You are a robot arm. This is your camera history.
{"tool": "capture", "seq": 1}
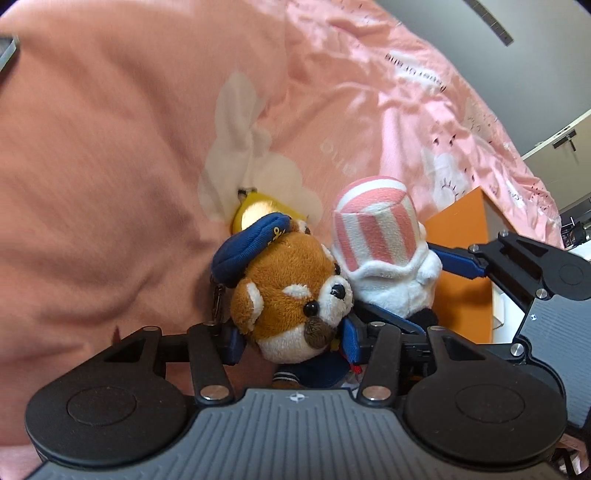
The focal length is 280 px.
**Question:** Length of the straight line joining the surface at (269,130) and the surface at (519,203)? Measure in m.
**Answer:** 0.866 m.

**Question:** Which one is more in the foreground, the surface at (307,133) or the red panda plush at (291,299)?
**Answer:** The red panda plush at (291,299).

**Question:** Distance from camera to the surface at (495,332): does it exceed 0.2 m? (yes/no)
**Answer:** Yes.

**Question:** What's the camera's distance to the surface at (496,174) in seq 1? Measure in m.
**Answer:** 0.640 m.

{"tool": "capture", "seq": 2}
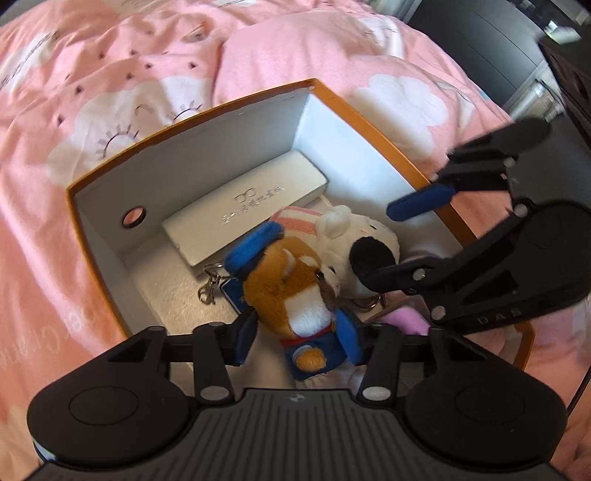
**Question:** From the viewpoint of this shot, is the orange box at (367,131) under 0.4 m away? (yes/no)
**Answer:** Yes.

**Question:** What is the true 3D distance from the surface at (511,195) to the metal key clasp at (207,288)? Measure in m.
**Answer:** 0.231 m.

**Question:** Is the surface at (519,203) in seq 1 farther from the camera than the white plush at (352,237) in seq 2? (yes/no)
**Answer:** Yes.

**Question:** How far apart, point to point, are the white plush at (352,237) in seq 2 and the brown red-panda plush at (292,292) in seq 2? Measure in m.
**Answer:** 0.074 m.

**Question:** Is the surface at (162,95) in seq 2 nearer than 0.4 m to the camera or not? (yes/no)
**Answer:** Yes.

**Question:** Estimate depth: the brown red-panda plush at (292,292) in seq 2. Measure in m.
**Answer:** 0.146 m.

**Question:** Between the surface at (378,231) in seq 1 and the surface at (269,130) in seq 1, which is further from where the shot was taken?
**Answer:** The surface at (269,130) in seq 1.

